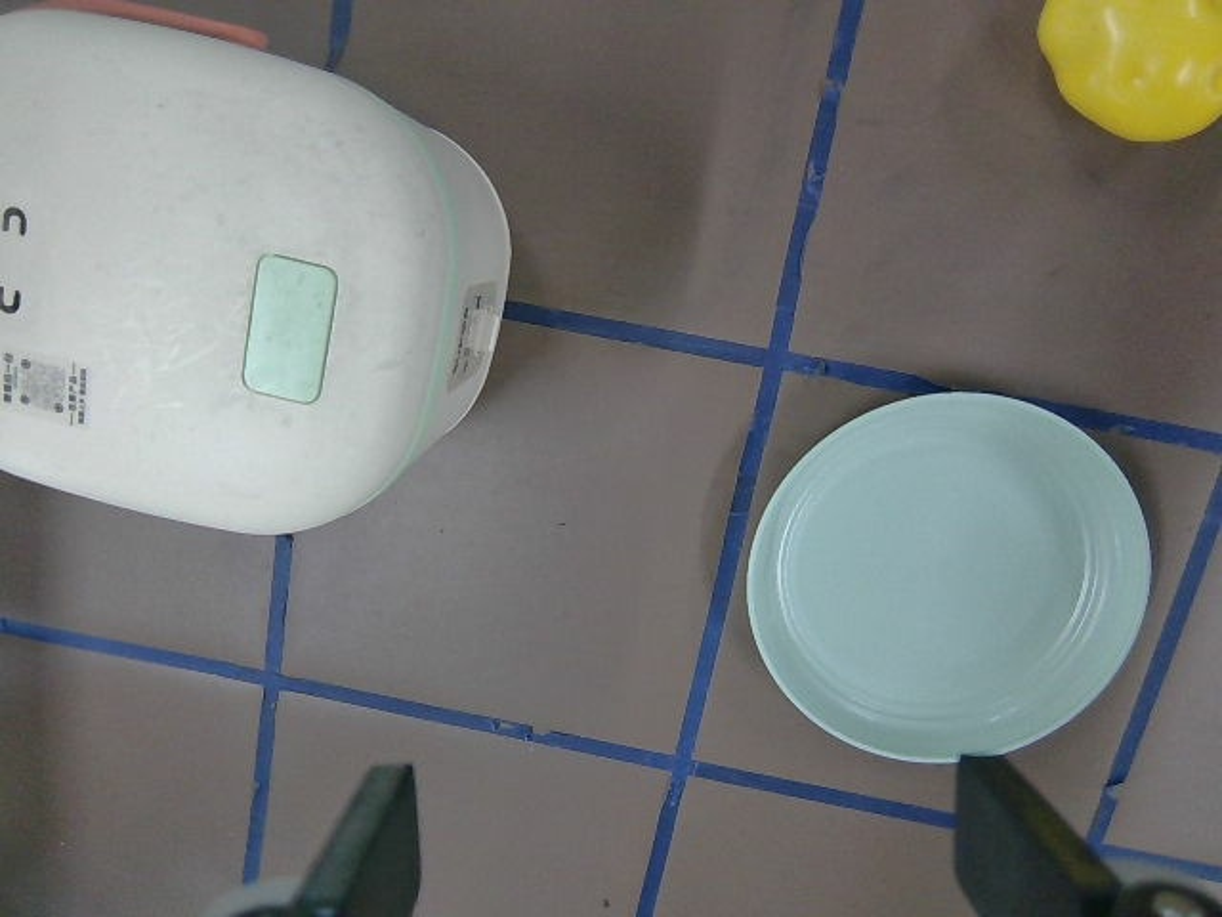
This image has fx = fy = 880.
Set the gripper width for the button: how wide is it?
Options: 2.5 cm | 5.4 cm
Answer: 2.5 cm
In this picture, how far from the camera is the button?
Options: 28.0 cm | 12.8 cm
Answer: 28.0 cm
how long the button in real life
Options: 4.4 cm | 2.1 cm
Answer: 4.4 cm
